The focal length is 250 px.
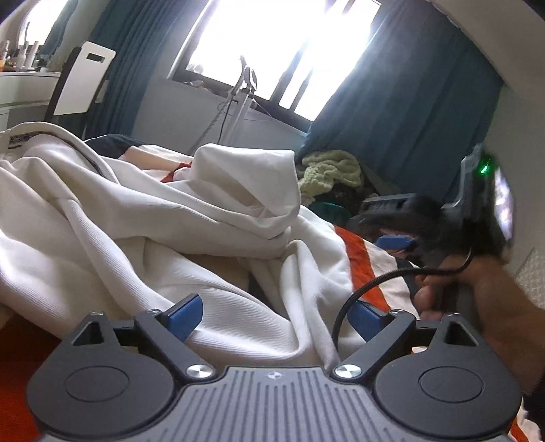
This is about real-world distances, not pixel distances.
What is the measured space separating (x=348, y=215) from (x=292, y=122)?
2.671 feet

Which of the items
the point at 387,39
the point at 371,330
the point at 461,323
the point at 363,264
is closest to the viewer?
the point at 461,323

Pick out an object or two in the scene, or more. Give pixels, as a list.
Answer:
- crumpled white garment (162, 231)

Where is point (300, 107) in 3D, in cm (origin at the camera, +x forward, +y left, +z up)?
(166.3, -17.1, 93.4)

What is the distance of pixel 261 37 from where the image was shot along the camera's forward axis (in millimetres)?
1422

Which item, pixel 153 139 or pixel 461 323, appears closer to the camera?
pixel 461 323

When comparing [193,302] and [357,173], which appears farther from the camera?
[357,173]

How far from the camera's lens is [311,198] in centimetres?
132.5

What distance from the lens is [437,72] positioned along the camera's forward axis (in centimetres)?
136.2

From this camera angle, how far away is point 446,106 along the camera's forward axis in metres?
1.492

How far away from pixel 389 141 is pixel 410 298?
1419 mm

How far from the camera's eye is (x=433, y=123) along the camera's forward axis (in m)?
1.559

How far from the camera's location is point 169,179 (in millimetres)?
460

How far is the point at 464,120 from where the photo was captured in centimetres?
154.3

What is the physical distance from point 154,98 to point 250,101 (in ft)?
2.257

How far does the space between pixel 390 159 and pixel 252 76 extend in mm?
1115

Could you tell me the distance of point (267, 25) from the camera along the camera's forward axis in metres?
1.374

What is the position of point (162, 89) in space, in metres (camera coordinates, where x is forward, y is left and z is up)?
(1.405, 0.782, 1.019)
